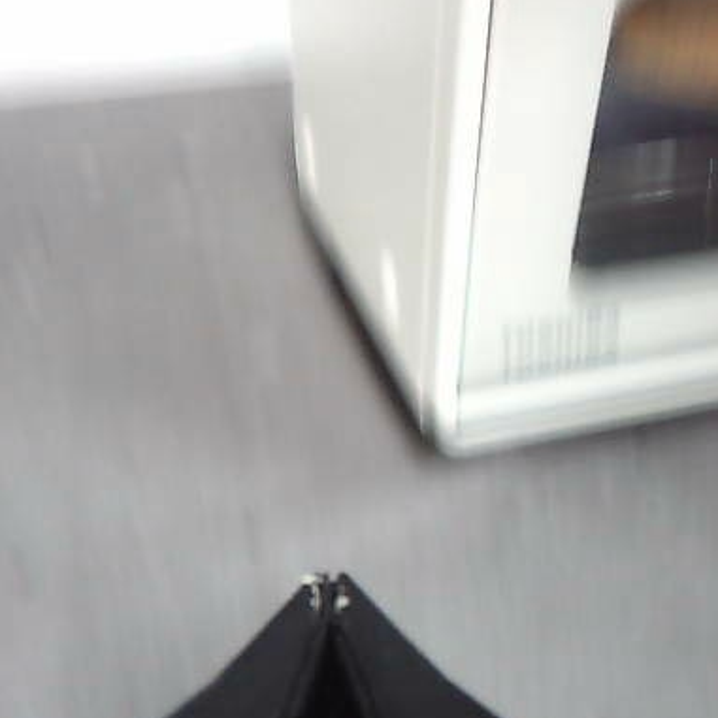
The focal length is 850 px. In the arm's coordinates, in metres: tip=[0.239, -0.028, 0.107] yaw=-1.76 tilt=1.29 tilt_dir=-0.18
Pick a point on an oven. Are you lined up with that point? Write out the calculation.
Oven: pixel (391, 187)
Where the gripper would land if lowered vertically: below the image
Error right in the image ~ 0.019 m
Error up in the image ~ 0.185 m
Image right, in the arm's axes = (cos(yaw), sin(yaw)) = (cos(-1.76), sin(-1.76)) = (-0.188, -0.982)
Image up, in the arm's axes = (-sin(yaw), cos(yaw)) = (0.982, -0.188)
Move = error right * image right + error up * image up = 0.019 * (-0.188, -0.982) + 0.185 * (0.982, -0.188) = (0.178, -0.053) m
New position = tip + move = (0.239, -0.028) + (0.178, -0.053) = (0.417, -0.081) m
Length of the move = sqrt(0.178**2 + (-0.053)**2) = 0.186 m
Lined up (within 0.02 m)? 0.186 >= 0.02, so no
